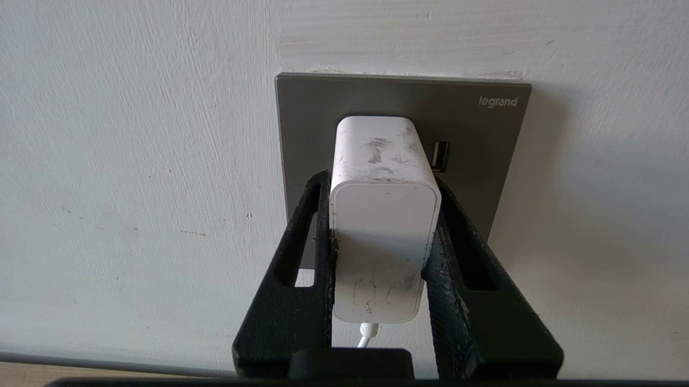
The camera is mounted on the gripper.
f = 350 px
Can you tell how far pixel (80, 206) is from the camera?
a. 3.3 in b. 6.7 in c. 13.9 in
b.
What's the depth of pixel (357, 190) in this frame?
a. 0.8 in b. 3.6 in c. 2.2 in d. 1.3 in
b.
Depth to the socket at (484, 139), please.
a. 2.6 in b. 5.2 in
b.
Am I right that pixel (336, 242) is closer to the camera than pixel (224, 130), or not?
a. Yes b. No
a.
Ranking pixel (568, 202) and the adapter at (384, 215) by distance from the camera, which comes out farther?
a. the adapter at (384, 215) b. pixel (568, 202)
b.
Depth reading at pixel (343, 18)?
a. 17.7 in b. 4.9 in c. 9.3 in d. 33.7 in
b.
What depth does the camera see pixel (21, 169) at?
a. 12.2 in b. 23.4 in c. 44.7 in d. 6.4 in
d.
